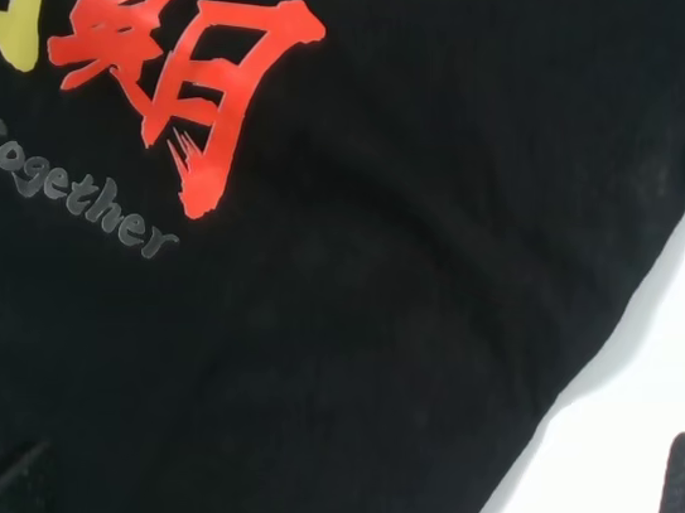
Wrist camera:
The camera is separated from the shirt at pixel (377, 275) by 8.3 in.
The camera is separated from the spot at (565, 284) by 8.0 in.
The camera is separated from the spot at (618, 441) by 8.1 in.
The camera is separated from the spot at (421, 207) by 8.1 in.
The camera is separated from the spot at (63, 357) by 8.9 in.
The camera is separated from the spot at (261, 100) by 8.2 in.
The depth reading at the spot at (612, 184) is 7.8 in.
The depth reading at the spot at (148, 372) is 8.8 in.
